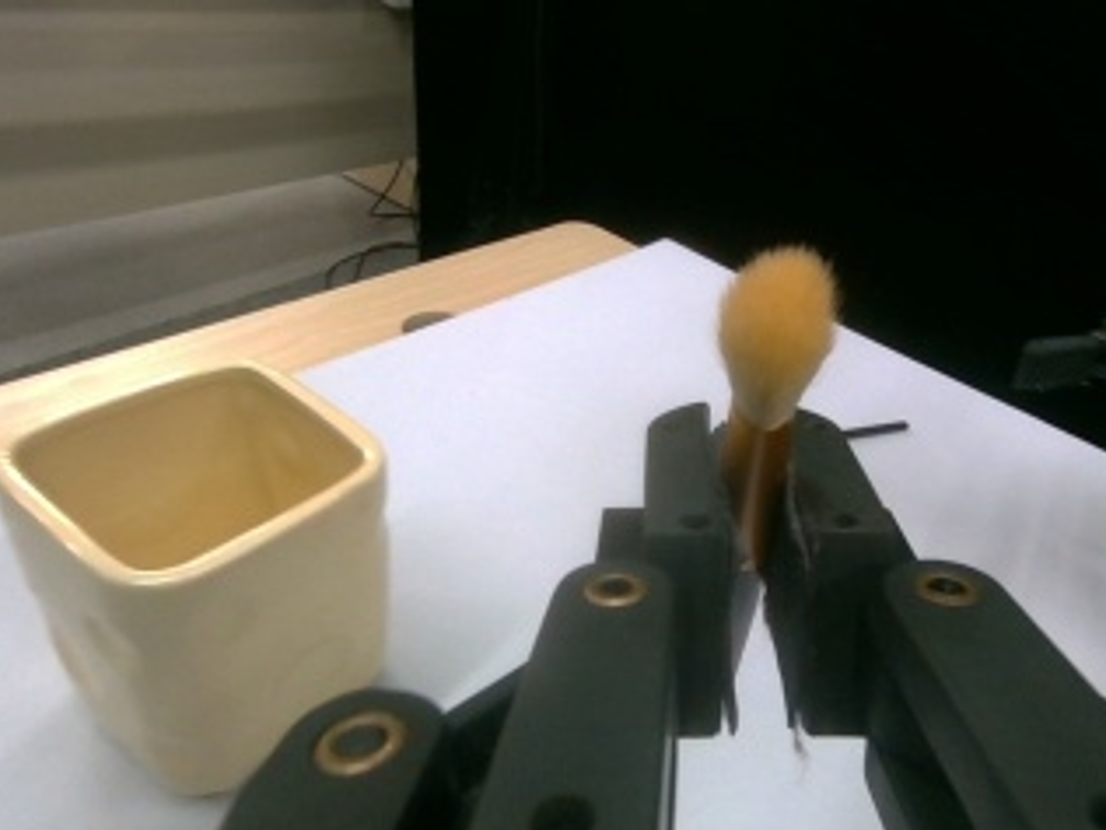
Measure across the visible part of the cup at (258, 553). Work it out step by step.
Physical size ≈ 10.7 cm
Edge pixels: (53, 642), (384, 500)
Apparent size = √((384 - 53)² + (642 - 500)²) = 360 px
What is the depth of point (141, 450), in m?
0.244
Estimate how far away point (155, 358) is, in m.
0.452
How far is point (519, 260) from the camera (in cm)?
64.4
